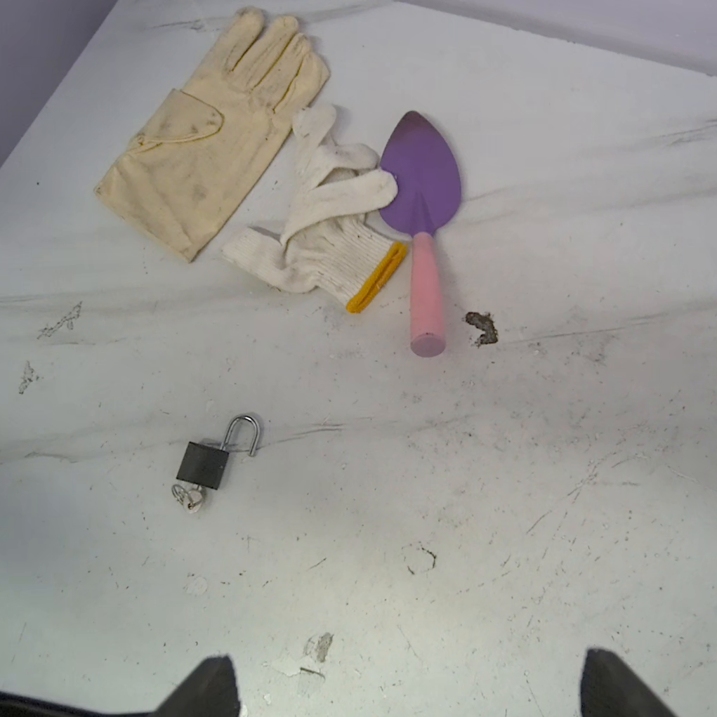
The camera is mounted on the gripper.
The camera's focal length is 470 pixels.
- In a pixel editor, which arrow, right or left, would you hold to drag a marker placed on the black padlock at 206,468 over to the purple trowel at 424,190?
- Right
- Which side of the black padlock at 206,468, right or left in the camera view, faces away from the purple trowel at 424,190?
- Left
